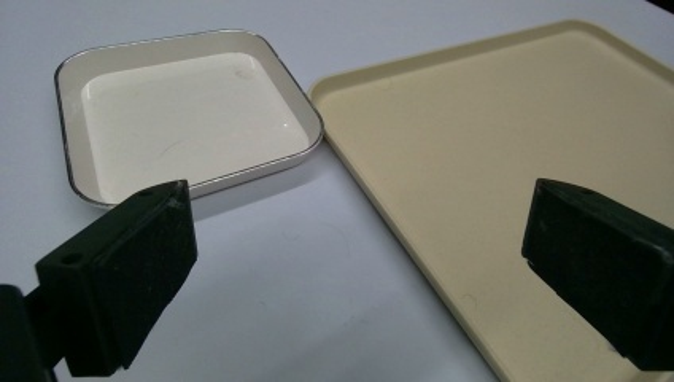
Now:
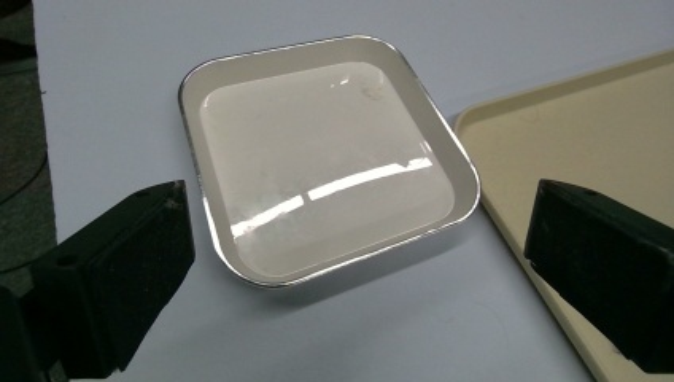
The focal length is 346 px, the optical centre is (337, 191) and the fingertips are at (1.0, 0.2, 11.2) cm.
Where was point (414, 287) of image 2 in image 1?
[265, 213]
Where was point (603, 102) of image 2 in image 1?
[450, 74]
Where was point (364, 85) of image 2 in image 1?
[238, 69]
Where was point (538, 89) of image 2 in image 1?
[388, 63]
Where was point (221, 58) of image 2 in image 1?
[101, 47]
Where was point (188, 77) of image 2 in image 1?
[66, 62]
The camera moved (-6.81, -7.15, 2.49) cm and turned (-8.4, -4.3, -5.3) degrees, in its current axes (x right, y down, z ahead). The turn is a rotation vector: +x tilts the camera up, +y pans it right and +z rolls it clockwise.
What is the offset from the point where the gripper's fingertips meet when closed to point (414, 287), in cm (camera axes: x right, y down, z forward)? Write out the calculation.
Same point in image 1: (265, 213)
Lens distortion: small
Corrected for the turn = (265, 213) rotated by (8.4, 4.3, 5.3) degrees = (292, 157)
Shift in y = 157 - 287 = -130 px
Pixels from centre = 157 - 191 = -34 px
Depth = (focal length * move down - pixels from centre * move ahead) / shift = (346 * (-7.15) - (-34) * 2.49) / (-130) = (-2473.9 - (-84.66)) / (-130) = -2389.24 / (-130) = 18.4 cm
Right of the camera = (x - centre x) * depth / focal length = (414 - 337) * 18.4 / 346 = 4.1 cm
Down from the camera = (y - centre y) * depth / focal length = (287 - 191) * 18.4 / 346 = 5.1 cm
From the fingertips = (right, down, depth) - fingertips = (4.1, 5.1, 18.4) - (1.0, 0.2, 11.2) = (3.1, 4.9, 7.2) cm
Between the fingers? no
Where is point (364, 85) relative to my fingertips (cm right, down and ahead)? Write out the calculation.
Same point in image 1: (238, 69)
Lens distortion: small
Corrected for the turn = (238, 69) rotated by (8.4, 4.3, 5.3) degrees = (274, 3)
Shift in x = 274 - 364 = -90 px
Pixels from centre = 274 - 337 = -63 px
Depth = (focal length * move right - pixels from centre * move ahead) / shift = (346 * (-6.81) - (-63) * 2.49) / (-90) = (-2356.26 - (-156.87)) / (-90) = -2199.39 / (-90) = 24.4 cm
Right of the camera = (x - centre x) * depth / focal length = (364 - 337) * 24.4 / 346 = 1.9 cm
Down from the camera = (y - centre y) * depth / focal length = (85 - 191) * 24.4 / 346 = -7.5 cm
From the fingertips = (right, down, depth) - fingertips = (1.9, -7.5, 24.4) - (1.0, 0.2, 11.2) = (0.9, -7.7, 13.2) cm
Between the fingers? no
